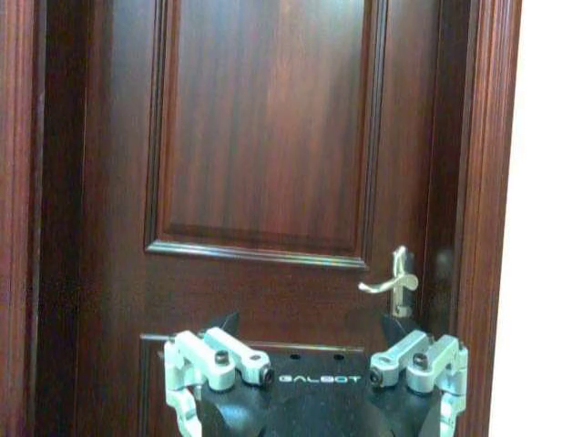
Input: Determine whether the surface at <436, 142> is positioned at a distance of less than 280 millimetres from the camera.
[A] No
[B] Yes
Output: A
Input: Does the surface at <20, 157> lie beyond 700 millimetres of the camera?
[A] Yes
[B] No
Output: B
Input: What's the range from the camera to the surface at <567, 60>?
[A] 534 millimetres
[B] 305 millimetres
[C] 174 millimetres
Output: A
Input: Compute the depth of the surface at <7, 133> in camera coordinates.
[A] 447 millimetres
[B] 291 millimetres
Output: A
Input: Now find how far the surface at <18, 170> is from the surface at <7, 133>.
[A] 89 millimetres
[B] 44 millimetres
Output: B
Input: depth from camera for the surface at <18, 170>
[A] 449 millimetres
[B] 2068 millimetres
[C] 964 millimetres
[D] 4437 millimetres
Output: A
